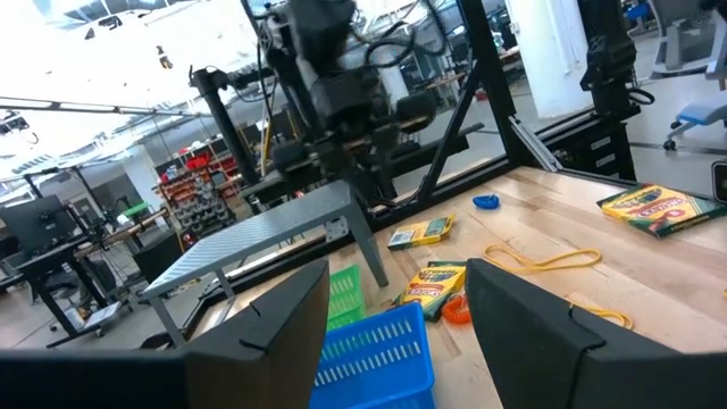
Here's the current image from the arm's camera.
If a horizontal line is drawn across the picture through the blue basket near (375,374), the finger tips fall above it.
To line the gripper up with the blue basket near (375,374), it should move 0.1 inches to the left and 8.9 inches down.
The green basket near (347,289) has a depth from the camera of 19.8 inches.
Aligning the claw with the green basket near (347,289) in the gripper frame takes 1.5 inches to the left and 8.7 inches down.
